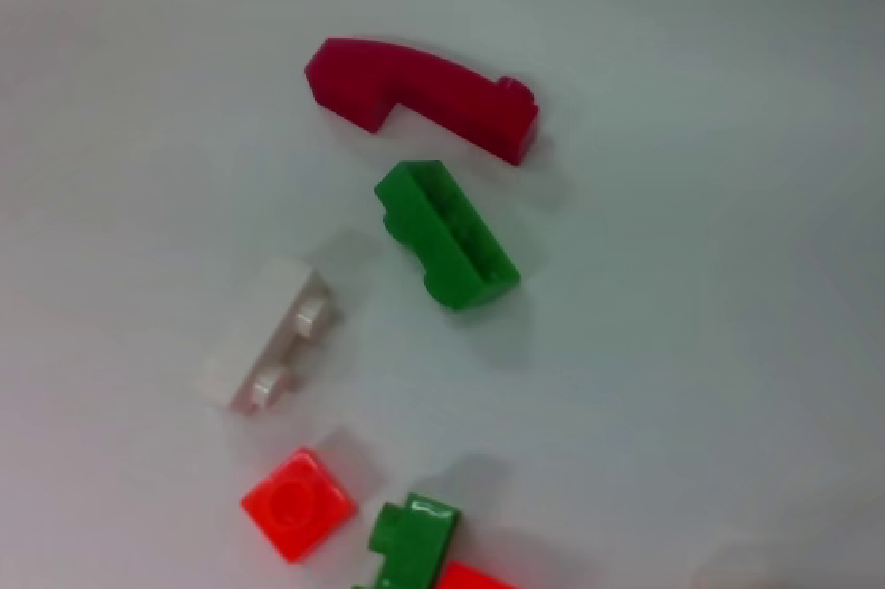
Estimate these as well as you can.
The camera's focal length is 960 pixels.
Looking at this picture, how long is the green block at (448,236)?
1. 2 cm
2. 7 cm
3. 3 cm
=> 3
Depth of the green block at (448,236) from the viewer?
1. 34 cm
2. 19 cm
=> 2
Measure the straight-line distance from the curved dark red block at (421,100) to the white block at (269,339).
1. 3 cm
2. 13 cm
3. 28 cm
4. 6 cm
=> 4
